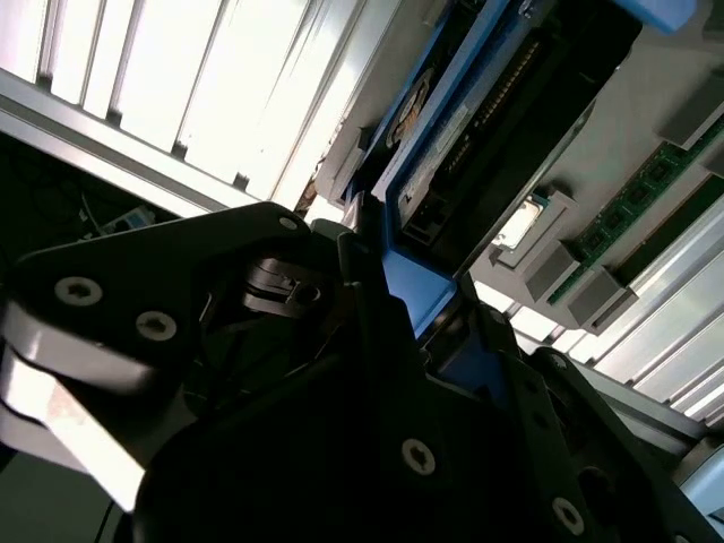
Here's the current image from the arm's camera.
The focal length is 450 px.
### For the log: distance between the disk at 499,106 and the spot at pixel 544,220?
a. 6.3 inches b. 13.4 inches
a

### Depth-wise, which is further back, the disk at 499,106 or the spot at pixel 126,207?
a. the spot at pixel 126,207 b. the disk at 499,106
a

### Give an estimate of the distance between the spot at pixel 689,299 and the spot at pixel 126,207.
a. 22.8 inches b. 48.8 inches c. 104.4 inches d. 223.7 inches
b

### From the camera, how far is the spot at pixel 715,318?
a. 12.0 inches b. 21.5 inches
a

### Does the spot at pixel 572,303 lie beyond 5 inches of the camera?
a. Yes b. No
a

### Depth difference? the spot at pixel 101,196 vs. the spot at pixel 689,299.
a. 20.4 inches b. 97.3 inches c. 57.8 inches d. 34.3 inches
d

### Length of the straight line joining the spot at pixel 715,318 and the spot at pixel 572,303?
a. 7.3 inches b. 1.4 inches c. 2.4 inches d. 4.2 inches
d

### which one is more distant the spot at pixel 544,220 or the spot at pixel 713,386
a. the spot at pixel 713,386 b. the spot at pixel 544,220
a

